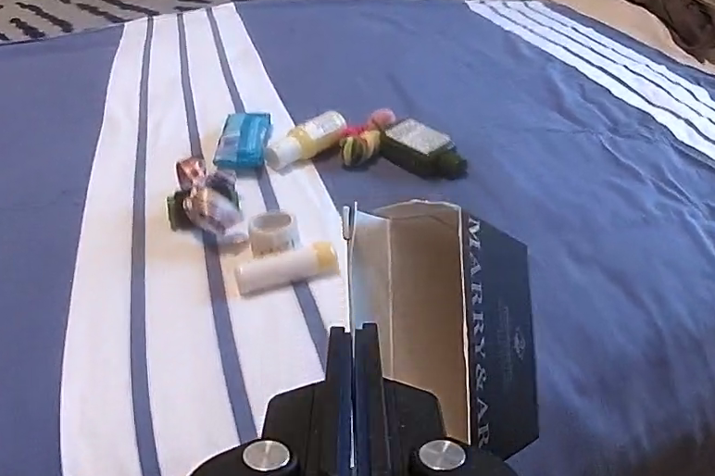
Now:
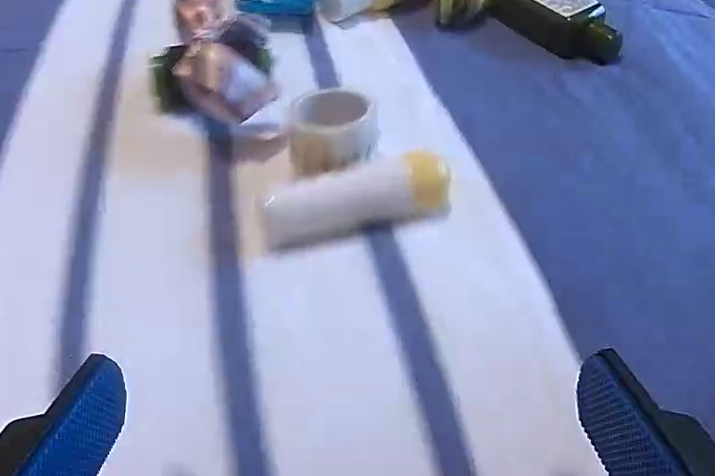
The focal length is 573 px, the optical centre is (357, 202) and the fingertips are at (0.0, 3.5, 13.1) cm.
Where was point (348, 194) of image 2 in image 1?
[282, 266]
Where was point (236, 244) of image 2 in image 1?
[224, 296]
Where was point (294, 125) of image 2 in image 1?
[251, 231]
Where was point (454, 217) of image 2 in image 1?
[341, 276]
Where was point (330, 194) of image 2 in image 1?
[272, 266]
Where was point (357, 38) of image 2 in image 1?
[290, 179]
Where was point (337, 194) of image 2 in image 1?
[276, 266]
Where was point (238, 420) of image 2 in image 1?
[234, 393]
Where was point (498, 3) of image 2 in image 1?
[383, 148]
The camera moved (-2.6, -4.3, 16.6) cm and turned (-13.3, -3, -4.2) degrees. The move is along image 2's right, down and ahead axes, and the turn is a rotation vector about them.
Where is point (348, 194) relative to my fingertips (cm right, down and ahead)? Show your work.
Same point in image 1: (282, 266)
Lens distortion: small
Corrected for the turn = (282, 266) rotated by (13.3, 3, 4.2) degrees = (313, 128)
Disparity in y = 128 − 194 = -66 px
Pixels from centre = 128 − 202 = -74 px
Depth = (focal length × move down − pixels from centre × move ahead) / disparity = (573 × (-4.3) − (-74) × 16.6) / (-66) = (-2463.9 − (-1228.4)) / (-66) = -1235.5 / (-66) = 18.7 cm
Right of the camera = (x − centre x) × depth / focal length = (348 − 357) × 18.7 / 573 = -0.3 cm
Down from the camera = (y − centre y) × depth / focal length = (194 − 202) × 18.7 / 573 = -0.3 cm
From the fingertips = (right, down, depth) − fingertips = (-0.3, -0.3, 18.7) − (0.0, 3.5, 13.1) = (-0.3, -3.8, 5.6) cm
Between the fingers? no
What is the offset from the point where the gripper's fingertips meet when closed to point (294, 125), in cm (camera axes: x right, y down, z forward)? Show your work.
Same point in image 1: (251, 231)
Lens distortion: too large to triangulate
Estimated depth ≈ 20.4 cm
Right of the camera = (x − centre x) × depth / focal length = (294 − 357) × 20.4 / 573 = -2.2 cm
Down from the camera = (y − centre y) × depth / focal length = (125 − 202) × 20.4 / 573 = -2.7 cm
From the fingertips = (right, down, depth) − fingertips = (-2.2, -2.7, 20.4) − (0.0, 3.5, 13.1) = (-2.2, -6.2, 7.3) cm
Between the fingers? no
